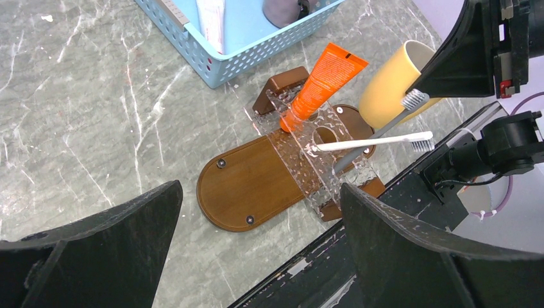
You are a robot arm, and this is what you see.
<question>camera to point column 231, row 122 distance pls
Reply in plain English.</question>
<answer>The camera sees point column 231, row 122 at a depth of 40.4 centimetres.</answer>
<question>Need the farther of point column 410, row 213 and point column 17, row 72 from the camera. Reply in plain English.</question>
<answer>In terms of distance to the camera, between point column 410, row 213 and point column 17, row 72 the larger belongs to point column 410, row 213.</answer>
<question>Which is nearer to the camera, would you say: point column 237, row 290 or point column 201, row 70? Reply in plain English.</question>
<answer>Comparing point column 237, row 290 and point column 201, row 70, the smaller distance from the camera belongs to point column 237, row 290.</answer>
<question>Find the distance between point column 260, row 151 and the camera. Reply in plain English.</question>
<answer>Measured from the camera, point column 260, row 151 is 37.2 centimetres away.</answer>
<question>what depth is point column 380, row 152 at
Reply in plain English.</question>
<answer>The image puts point column 380, row 152 at a depth of 48.7 centimetres.</answer>
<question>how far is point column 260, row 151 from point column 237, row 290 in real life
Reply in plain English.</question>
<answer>Between point column 237, row 290 and point column 260, row 151, the distance is 17.5 centimetres.</answer>
